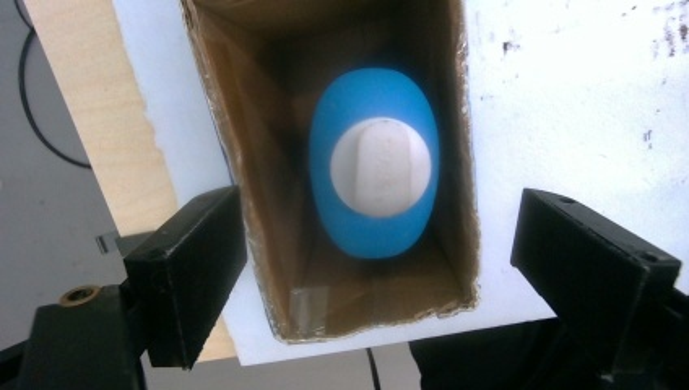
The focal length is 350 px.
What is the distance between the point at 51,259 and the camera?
1096 mm

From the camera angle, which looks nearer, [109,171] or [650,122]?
[650,122]

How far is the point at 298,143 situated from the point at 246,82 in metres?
0.107

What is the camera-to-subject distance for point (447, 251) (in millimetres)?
183

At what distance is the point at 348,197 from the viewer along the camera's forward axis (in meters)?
0.113

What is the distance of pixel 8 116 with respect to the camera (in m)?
0.980

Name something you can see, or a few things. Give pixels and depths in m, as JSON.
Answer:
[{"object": "blue bottle", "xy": [374, 163], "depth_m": 0.107}, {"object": "box", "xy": [246, 163], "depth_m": 0.153}]

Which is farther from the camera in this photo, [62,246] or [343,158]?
[62,246]

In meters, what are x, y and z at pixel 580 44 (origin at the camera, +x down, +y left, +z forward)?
(-0.119, -0.186, 0.275)

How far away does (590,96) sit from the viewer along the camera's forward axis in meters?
0.286

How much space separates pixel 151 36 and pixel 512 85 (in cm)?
29.9

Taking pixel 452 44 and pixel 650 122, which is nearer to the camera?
pixel 452 44

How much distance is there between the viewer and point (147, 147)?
1.079ft

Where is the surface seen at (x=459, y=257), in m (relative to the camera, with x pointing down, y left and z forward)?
(0.029, -0.053, 0.164)

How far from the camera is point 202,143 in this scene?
0.312m

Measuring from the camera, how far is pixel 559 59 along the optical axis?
0.915ft

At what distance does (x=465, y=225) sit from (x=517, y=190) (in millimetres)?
189

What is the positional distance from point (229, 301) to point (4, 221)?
3.841 feet
